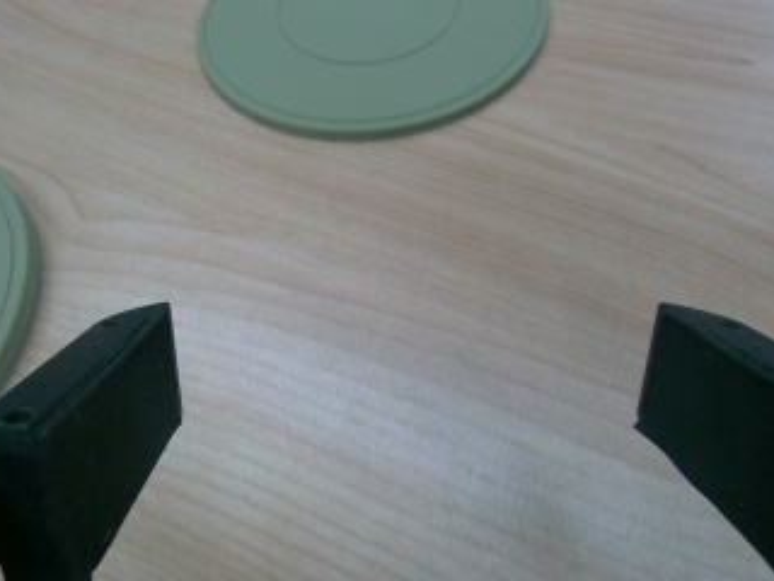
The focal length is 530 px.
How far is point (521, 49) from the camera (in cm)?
22.1
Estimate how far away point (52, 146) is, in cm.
22.0
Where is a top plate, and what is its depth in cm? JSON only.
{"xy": [334, 66], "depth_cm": 22.3}
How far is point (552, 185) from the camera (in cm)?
18.7
